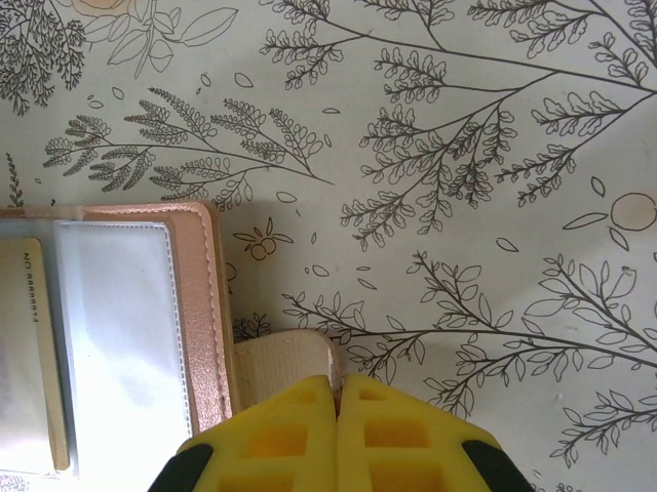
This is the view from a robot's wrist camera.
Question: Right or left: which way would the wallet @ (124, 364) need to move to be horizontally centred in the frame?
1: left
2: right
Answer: 2

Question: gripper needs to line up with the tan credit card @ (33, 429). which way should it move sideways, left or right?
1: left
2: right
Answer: 1

